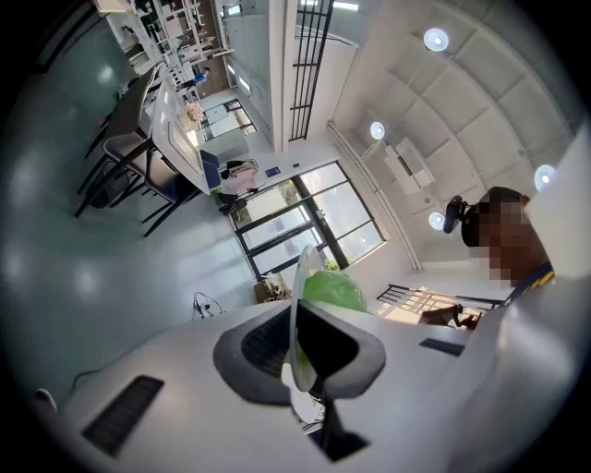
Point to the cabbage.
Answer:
(333, 290)

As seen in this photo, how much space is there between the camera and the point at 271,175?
4303mm

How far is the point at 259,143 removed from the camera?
4.472 m

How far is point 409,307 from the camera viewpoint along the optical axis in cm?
293.4

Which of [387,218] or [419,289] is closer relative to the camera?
[419,289]

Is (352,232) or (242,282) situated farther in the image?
(352,232)

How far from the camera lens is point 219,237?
9.196ft

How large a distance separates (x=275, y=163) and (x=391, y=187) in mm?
4246

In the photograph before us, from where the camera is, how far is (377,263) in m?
4.111

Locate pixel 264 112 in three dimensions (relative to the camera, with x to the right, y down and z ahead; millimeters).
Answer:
(-949, -3841, 3526)

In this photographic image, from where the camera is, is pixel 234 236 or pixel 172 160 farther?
pixel 234 236

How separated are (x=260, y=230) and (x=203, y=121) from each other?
534.2cm

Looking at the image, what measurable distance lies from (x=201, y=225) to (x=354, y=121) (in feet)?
20.781

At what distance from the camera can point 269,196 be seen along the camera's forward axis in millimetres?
4428

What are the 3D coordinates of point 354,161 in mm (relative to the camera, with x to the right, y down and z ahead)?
(2077, -2552, 4353)

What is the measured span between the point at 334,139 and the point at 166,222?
5669mm

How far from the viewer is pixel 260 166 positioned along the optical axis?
431.1 centimetres

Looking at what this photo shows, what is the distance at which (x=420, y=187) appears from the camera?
3.110 metres
